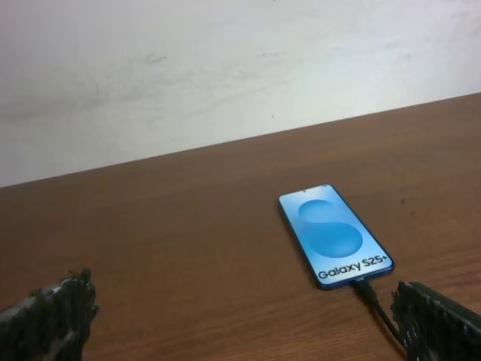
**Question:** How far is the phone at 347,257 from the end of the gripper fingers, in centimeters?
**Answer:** Around 24.3 cm.

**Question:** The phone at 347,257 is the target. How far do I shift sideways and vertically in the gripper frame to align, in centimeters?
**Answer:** Right by 9.4 cm / down by 13.3 cm.

